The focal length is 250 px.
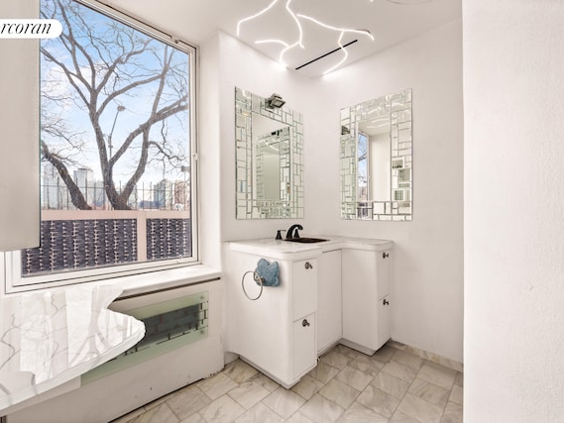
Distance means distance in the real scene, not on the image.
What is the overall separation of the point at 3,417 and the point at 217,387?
112 cm

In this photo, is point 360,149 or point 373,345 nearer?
point 373,345

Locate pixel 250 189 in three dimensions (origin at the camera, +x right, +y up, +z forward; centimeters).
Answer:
(-30, 20, 231)

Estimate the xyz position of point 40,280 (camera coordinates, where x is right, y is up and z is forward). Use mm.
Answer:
(-1491, -427, 1456)

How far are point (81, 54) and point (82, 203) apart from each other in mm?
1025

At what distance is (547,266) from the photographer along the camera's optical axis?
574mm

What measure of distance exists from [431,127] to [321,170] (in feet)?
3.66

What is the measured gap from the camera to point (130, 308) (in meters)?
1.51

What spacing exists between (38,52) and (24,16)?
133 mm

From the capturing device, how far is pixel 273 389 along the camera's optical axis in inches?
69.0

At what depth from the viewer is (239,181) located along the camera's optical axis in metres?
2.22

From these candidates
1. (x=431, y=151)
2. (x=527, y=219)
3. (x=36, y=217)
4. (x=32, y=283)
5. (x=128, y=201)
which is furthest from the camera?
(x=431, y=151)

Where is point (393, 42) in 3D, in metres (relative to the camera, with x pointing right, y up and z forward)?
(1.01, 1.55, 2.31)

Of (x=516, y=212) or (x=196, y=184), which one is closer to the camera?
(x=516, y=212)

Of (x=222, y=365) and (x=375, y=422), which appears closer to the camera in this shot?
(x=375, y=422)

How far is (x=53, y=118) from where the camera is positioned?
1.51 metres

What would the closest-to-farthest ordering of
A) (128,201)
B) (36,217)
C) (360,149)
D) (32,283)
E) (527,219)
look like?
(527,219) < (36,217) < (32,283) < (128,201) < (360,149)

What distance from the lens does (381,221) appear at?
2.46 m

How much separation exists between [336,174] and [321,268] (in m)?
1.16

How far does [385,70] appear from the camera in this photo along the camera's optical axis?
7.97 feet

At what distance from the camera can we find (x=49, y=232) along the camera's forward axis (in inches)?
59.3

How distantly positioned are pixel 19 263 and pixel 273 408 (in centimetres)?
178

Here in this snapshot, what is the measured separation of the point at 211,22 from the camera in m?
1.97
